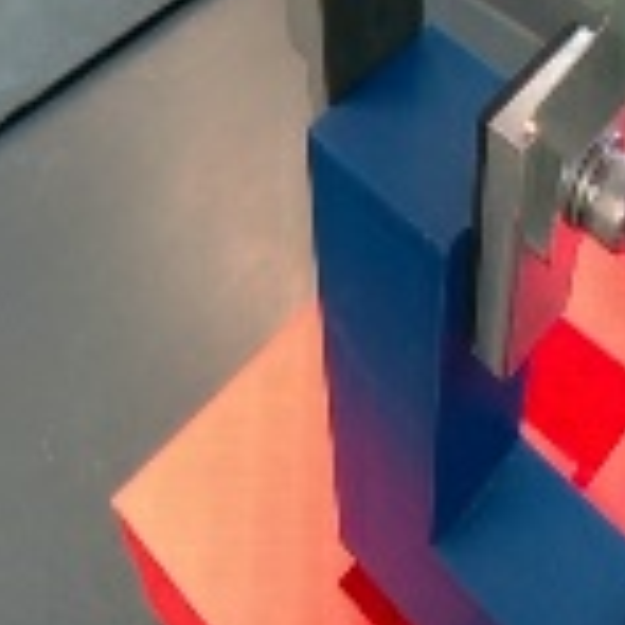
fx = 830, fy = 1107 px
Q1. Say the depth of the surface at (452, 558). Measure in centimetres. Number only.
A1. 17.1

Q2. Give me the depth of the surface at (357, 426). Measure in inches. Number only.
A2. 6.7

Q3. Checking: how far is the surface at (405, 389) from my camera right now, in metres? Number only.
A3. 0.150

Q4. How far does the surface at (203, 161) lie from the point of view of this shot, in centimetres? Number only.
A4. 40.3

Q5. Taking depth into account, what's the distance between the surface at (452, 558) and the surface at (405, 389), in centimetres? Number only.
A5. 3.8

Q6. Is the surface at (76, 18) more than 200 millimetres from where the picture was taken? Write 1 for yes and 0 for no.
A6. 1

